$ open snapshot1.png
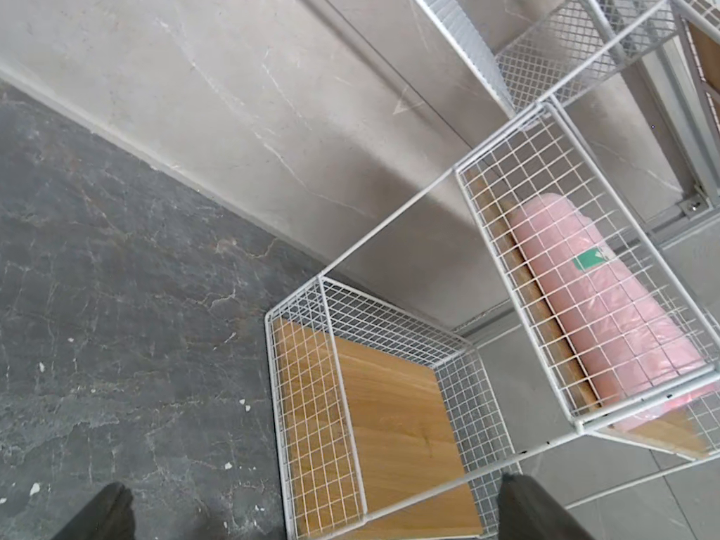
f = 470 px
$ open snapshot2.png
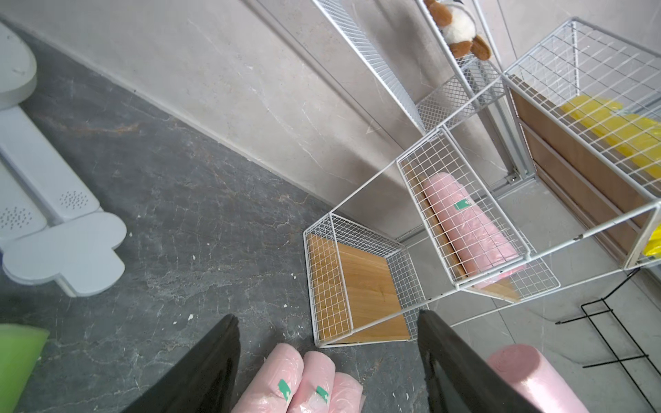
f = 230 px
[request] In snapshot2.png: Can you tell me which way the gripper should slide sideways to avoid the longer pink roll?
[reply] left
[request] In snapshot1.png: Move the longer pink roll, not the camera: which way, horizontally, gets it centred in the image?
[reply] left
